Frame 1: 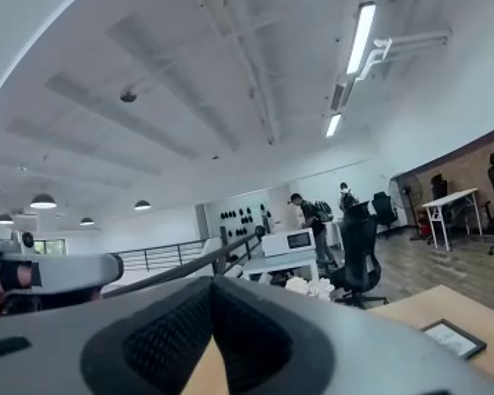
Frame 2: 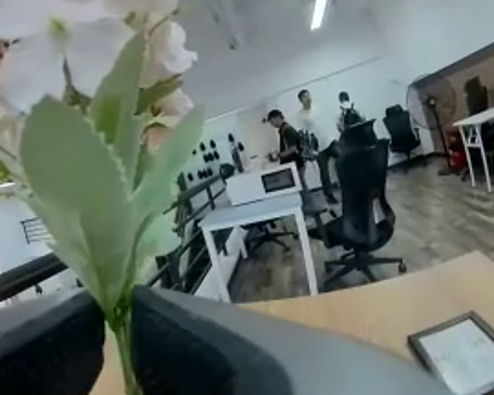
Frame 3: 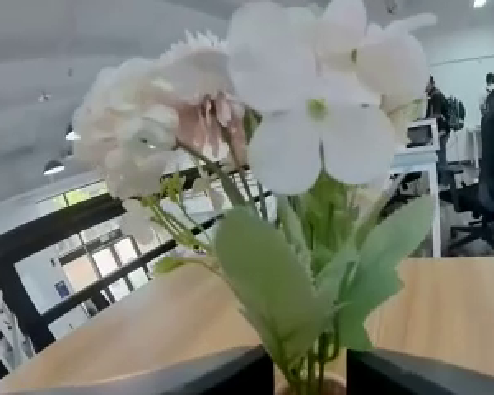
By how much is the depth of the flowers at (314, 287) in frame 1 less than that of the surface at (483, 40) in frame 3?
2.4 metres
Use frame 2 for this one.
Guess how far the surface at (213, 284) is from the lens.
about 2.4 metres
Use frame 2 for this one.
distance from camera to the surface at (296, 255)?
about 3.1 metres
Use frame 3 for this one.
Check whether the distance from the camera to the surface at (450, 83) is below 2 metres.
no
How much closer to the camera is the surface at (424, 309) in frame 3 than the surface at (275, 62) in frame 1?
2.6 metres
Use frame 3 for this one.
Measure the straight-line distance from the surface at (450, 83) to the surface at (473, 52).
about 0.8 metres
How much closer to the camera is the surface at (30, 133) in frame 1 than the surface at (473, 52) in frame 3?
0.6 metres
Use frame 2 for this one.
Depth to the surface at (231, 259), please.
about 3.1 metres
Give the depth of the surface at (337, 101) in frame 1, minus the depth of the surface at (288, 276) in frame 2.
0.6 metres
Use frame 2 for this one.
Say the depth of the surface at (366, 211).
about 2.0 metres
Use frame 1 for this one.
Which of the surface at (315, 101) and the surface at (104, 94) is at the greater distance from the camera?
the surface at (315, 101)
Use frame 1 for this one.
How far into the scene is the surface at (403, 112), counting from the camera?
about 3.6 metres
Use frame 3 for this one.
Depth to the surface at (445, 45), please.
about 3.5 metres
